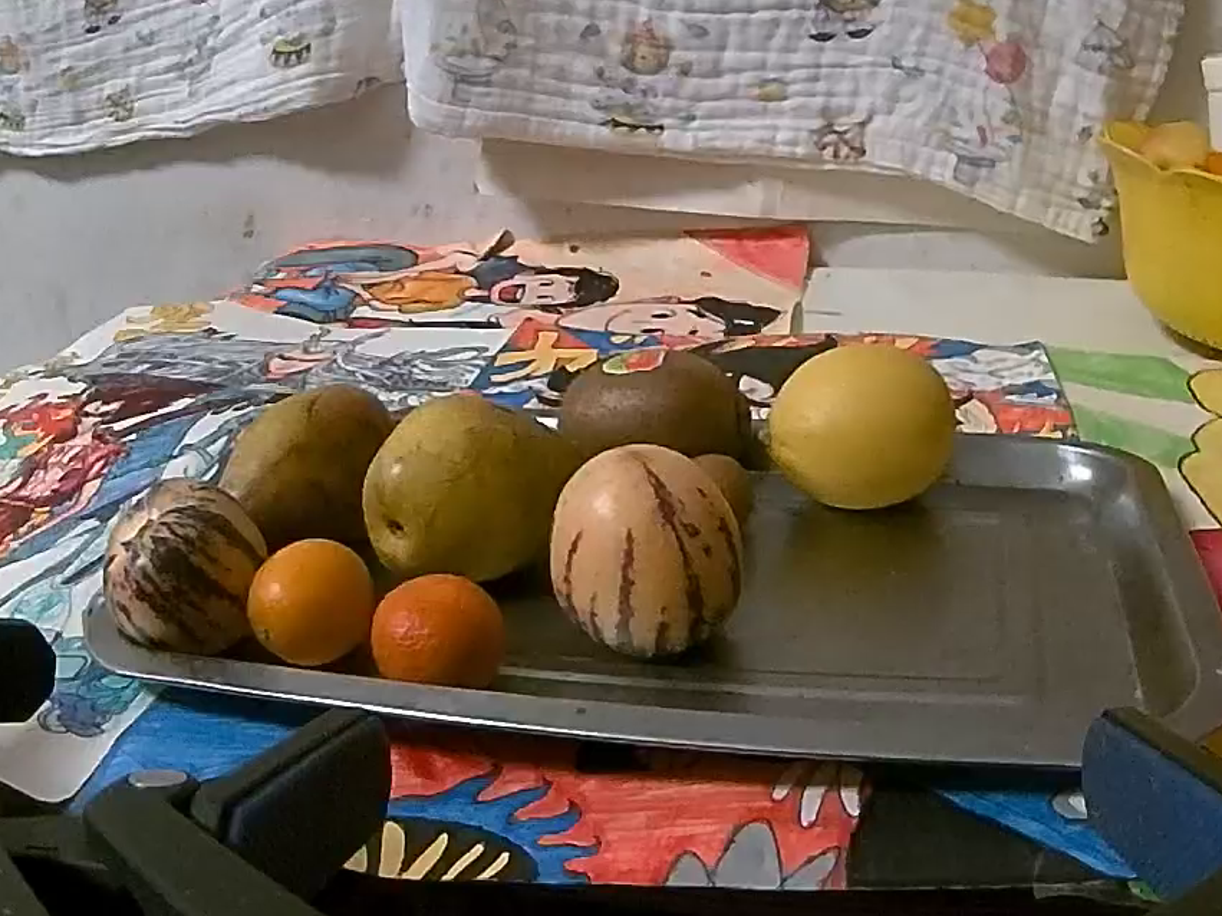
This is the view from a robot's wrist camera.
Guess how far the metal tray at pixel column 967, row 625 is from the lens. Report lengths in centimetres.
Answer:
28.2 cm
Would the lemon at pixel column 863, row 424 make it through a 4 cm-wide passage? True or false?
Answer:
false
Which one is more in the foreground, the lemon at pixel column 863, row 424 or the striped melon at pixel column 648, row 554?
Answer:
the striped melon
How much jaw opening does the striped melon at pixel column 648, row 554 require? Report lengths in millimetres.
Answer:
48 mm
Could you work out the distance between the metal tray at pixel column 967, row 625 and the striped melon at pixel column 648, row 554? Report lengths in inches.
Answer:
3.5 in
